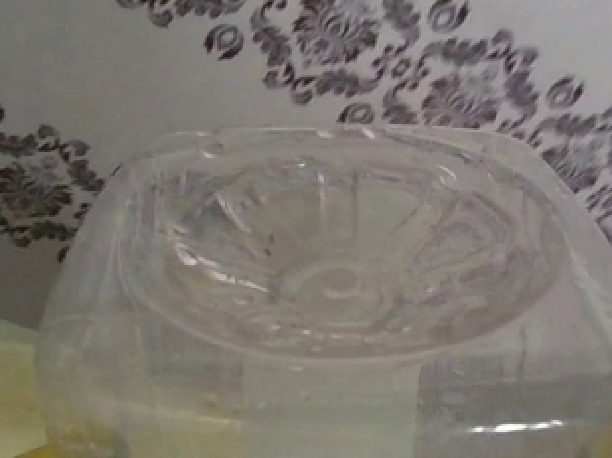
Query: camera to point (12,425) distance pls
(A) 6.6 inches
(B) 4.0 inches
Result: (A) 6.6 inches
Query: Camera distance of point (492,48)?
(A) 28.5 inches
(B) 11.1 inches
(C) 45.7 inches
(D) 17.8 inches
Result: (B) 11.1 inches
Query: What's the range from the camera to point (601,178)?
(A) 6.2 inches
(B) 55.4 inches
(C) 26.7 inches
(D) 12.8 inches
Result: (D) 12.8 inches
Query: Point (545,419): less than 6 inches from camera?
(A) Yes
(B) No
Result: (A) Yes
Query: Is point (532,119) farther from the camera than point (441,429), or is it the other way around?
(A) point (441,429)
(B) point (532,119)
Result: (B) point (532,119)
Query: How far is point (2,202) from me, looking through this camera?
(A) 6.4 inches
(B) 13.2 inches
Result: (B) 13.2 inches
Query: Compute the norm of the vector from point (532,119) to point (545,419).
(A) 9.8 inches
(B) 14.5 inches
Result: (A) 9.8 inches
Query: How far apart are point (441,429) and point (601,178) in real space, point to point?
(A) 11.0 inches
(B) 5.1 inches
Result: (A) 11.0 inches
